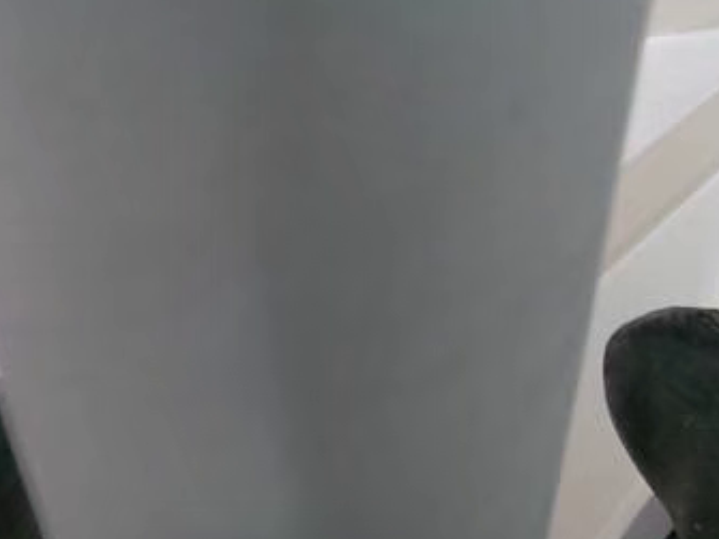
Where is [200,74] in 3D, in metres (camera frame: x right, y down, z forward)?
(-0.010, -0.012, 0.053)

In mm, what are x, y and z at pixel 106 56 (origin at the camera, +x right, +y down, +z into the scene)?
(-16, -13, 54)

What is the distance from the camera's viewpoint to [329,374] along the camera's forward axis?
0.062 meters

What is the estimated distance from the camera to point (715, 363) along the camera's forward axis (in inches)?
3.33

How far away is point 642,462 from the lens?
0.092m

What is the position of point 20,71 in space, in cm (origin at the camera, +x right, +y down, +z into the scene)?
(-2.3, -1.4, 5.8)

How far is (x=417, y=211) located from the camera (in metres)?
0.062

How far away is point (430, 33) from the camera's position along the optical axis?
0.187 feet

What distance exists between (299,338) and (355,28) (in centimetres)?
2.1

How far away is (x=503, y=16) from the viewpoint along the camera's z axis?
0.217ft

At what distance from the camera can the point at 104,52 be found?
0.054 metres

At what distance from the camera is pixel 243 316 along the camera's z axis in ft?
0.193

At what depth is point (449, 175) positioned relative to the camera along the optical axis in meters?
0.064
